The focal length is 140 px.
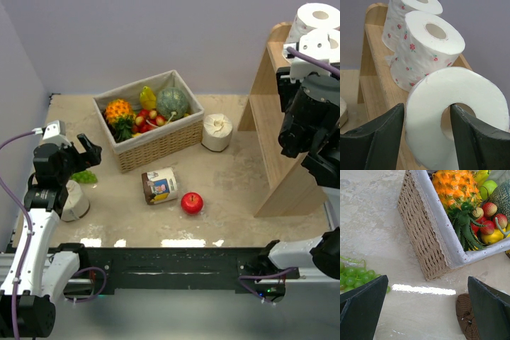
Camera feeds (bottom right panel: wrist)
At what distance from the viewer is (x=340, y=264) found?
282mm

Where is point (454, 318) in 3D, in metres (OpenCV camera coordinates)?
(0.081, 0.171, 0.364)

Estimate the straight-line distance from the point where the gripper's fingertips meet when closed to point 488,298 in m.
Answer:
0.07

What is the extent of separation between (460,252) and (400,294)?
0.653ft

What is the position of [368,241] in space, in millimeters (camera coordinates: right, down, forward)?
(-143, -35, 359)

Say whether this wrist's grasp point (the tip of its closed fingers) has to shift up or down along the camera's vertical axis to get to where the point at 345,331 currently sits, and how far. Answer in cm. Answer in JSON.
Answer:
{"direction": "down", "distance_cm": 1.7}

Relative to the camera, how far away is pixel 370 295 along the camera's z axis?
11.0cm

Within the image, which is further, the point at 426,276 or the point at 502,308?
the point at 426,276

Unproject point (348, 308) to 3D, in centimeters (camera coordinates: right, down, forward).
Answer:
(-4.4, 3.1, 8.3)

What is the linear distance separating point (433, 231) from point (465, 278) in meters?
0.21

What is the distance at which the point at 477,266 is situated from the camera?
444 mm

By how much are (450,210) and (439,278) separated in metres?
0.19

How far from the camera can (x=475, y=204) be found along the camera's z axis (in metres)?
0.27

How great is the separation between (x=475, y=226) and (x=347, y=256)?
0.32m

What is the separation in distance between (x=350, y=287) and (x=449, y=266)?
0.20m

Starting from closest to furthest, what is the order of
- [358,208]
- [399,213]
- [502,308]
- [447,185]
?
[502,308] < [447,185] < [358,208] < [399,213]

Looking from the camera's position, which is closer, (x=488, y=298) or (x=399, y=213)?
(x=488, y=298)

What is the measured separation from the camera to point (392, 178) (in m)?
0.45

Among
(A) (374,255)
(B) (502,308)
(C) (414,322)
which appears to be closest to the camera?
(B) (502,308)

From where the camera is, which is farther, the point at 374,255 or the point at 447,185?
the point at 374,255

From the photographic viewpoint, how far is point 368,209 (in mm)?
388

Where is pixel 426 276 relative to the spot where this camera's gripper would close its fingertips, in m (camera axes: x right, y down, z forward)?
(0.003, 0.029, 0.211)

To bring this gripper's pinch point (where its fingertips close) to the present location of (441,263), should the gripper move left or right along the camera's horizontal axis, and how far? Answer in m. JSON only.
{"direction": "right", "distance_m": 0.031}

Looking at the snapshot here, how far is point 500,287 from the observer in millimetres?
448

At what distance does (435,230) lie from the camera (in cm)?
25.7

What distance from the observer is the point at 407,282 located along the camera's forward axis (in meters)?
0.36

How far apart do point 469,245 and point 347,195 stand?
0.34 metres
